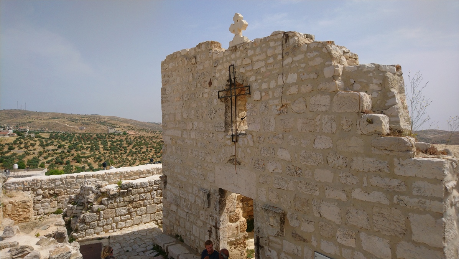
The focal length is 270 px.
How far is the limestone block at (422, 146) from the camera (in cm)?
281.1
